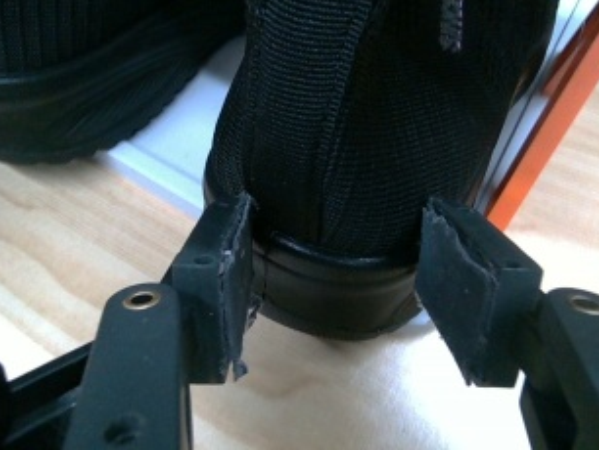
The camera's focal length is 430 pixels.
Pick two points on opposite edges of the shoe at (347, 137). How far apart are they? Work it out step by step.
Real span: about 6.8 cm
Edge pixels: (224, 110), (484, 168)
Span in pixels = sqrt((484 - 224)^2 + (168 - 110)^2) = 266 px
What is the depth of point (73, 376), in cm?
6.8
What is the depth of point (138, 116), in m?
0.18
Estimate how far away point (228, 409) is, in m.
0.14
